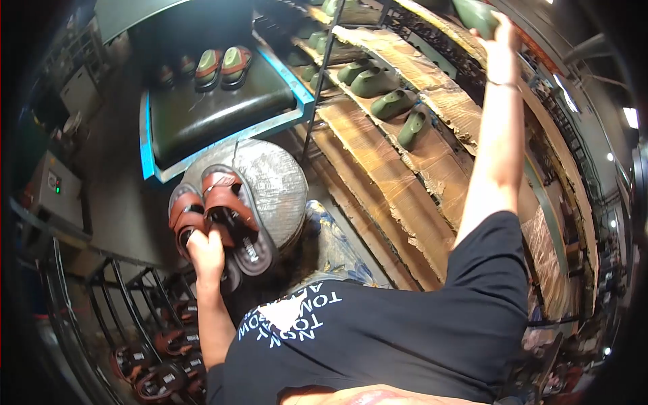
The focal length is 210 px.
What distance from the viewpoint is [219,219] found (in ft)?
1.40

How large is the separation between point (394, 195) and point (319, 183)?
22.37 inches

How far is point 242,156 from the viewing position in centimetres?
52.6

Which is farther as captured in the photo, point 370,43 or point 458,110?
point 370,43

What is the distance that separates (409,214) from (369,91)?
0.48 metres

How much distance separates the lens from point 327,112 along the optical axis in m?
0.85

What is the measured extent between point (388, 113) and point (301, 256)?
54.9 centimetres

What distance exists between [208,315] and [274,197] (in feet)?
1.03

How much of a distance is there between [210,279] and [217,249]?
5.7cm

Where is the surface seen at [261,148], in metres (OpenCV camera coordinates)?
(-0.189, -0.137, 0.546)

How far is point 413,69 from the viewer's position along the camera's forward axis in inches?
18.98

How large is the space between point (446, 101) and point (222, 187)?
0.58 m

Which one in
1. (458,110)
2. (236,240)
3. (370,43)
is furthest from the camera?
(370,43)

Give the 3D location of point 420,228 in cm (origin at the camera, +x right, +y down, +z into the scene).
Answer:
(35.3, 11.6, 74.8)

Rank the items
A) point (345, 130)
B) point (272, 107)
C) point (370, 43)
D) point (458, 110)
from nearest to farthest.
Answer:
point (458, 110)
point (370, 43)
point (272, 107)
point (345, 130)

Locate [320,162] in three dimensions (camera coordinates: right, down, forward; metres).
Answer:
(-0.050, -0.206, 1.194)

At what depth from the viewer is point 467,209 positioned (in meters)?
0.29

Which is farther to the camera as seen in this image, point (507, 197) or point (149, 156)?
point (149, 156)

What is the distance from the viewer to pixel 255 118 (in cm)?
63.0

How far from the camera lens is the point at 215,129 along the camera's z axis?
553 millimetres

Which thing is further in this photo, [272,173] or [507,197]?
[272,173]

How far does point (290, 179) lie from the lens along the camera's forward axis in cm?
52.2

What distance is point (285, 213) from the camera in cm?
48.6
